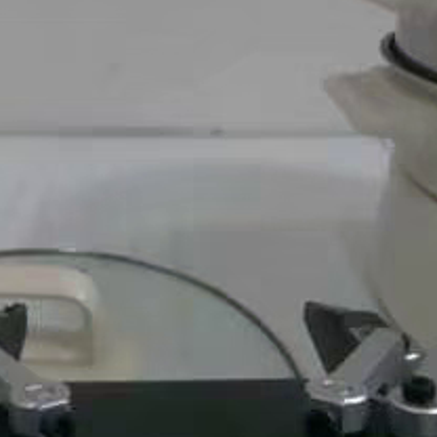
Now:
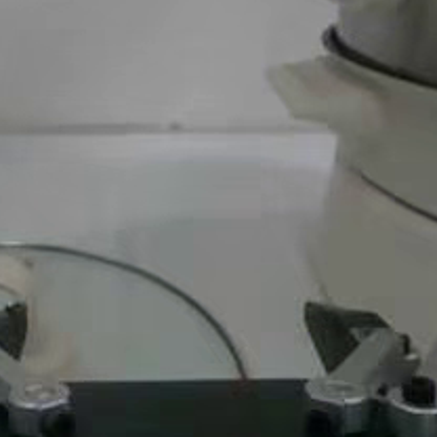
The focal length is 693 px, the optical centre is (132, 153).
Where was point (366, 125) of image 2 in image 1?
[428, 138]
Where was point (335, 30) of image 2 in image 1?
[393, 39]
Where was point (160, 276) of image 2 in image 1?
[212, 284]
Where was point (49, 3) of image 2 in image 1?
[91, 7]
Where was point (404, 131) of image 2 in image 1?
out of view
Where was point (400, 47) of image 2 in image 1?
out of view
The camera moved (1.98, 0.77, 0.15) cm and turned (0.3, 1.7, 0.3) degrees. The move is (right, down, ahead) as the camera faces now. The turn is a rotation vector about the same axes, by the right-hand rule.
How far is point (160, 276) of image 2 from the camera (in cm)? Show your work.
Same point in image 1: (212, 284)
Lens distortion: small
Corrected for the turn = (212, 284) rotated by (-0.3, -1.7, -0.3) degrees = (192, 287)
Parallax in x = 192 - 160 = 32 px
Pixels from centre = 192 - 132 = 60 px
Depth = (focal length * move right - pixels from centre * move ahead) / parallax = (693 * 1.98 - 60 * 0.15) / 32 = (1372.14 - 9) / 32 = 1363.14 / 32 = 42.6 cm
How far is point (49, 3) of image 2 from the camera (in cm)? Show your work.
Same point in image 1: (91, 7)
Lens distortion: small
Corrected for the turn = (91, 7) rotated by (-0.3, -1.7, -0.3) degrees = (70, 11)
Parallax in x = 70 - 49 = 21 px
Pixels from centre = 70 - 132 = -62 px
Depth = (focal length * move right - pixels from centre * move ahead) / parallax = (693 * 1.98 - (-62) * 0.15) / 21 = (1372.14 - (-9.3)) / 21 = 1381.44 / 21 = 65.8 cm
